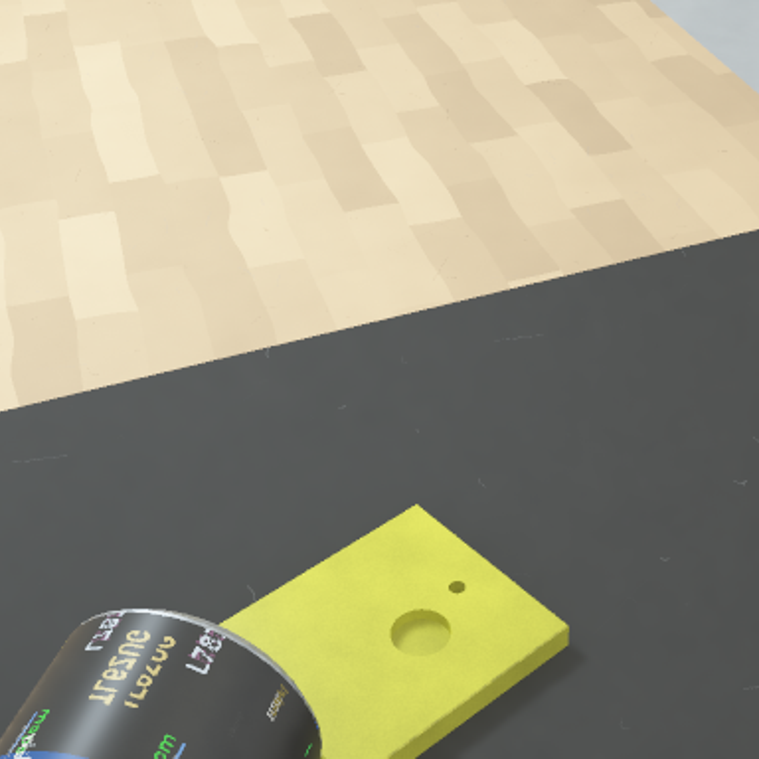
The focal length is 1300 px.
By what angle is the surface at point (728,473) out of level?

0 deg

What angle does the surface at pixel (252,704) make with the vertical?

44 deg

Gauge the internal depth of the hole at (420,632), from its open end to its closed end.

0.5 centimeters

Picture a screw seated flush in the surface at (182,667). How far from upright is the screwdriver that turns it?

16 deg

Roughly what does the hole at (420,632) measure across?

1.9 centimeters

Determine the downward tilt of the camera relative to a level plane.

38 deg

